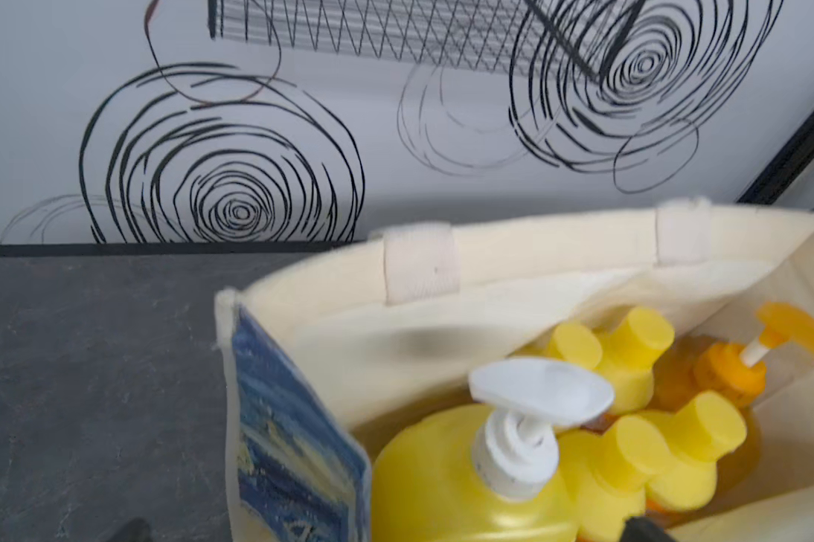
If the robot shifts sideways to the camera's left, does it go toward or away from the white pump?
away from
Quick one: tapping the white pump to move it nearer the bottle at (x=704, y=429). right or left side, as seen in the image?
left
